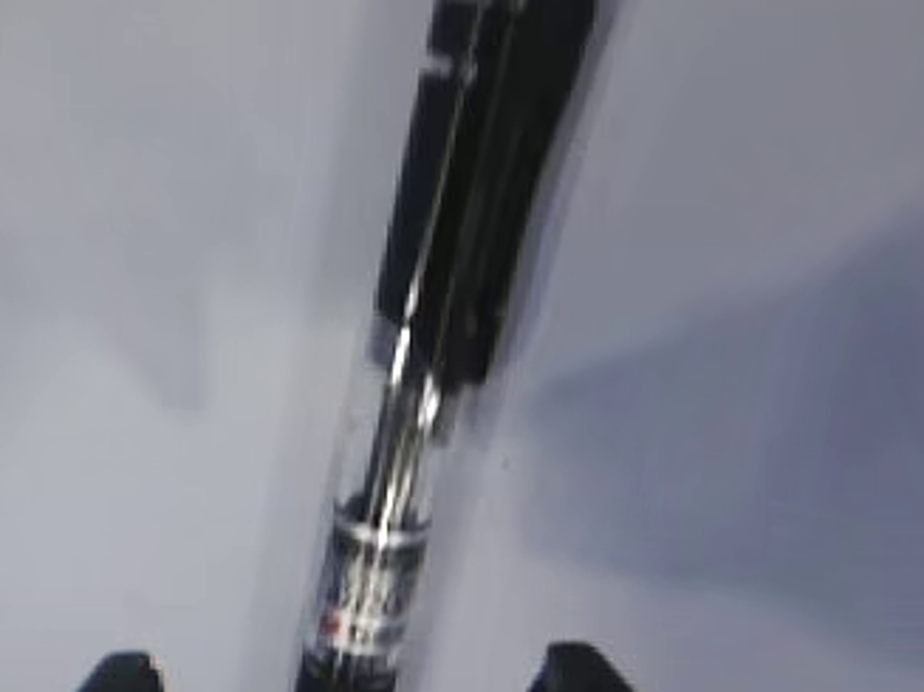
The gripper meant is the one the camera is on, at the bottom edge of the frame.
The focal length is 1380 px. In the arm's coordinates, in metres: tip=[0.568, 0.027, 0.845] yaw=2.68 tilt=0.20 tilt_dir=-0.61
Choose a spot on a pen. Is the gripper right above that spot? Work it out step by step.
Pen: at (515, 7)
Where the gripper would land: (393, 490)
Gap right in the picture: about 0.010 m
Gap up in the picture: about 0.053 m
Picture right, in the arm's axes = (cos(yaw), sin(yaw)) = (cos(2.68), sin(2.68)) = (-0.895, 0.445)
Picture up, in the arm's axes = (-sin(yaw), cos(yaw)) = (-0.445, -0.895)
Move = gap right * picture right + gap up * picture up = 0.010 * (-0.895, 0.445) + 0.053 * (-0.445, -0.895) = (-0.033, -0.043) m
Goal = tip + move = (0.568, 0.027) + (-0.033, -0.043) = (0.535, -0.016) m
Length of the move = sqrt((-0.033)^2 + (-0.043)^2) = 0.054 m
Lined up (within 0.02 m)? 0.054 >= 0.02, so no
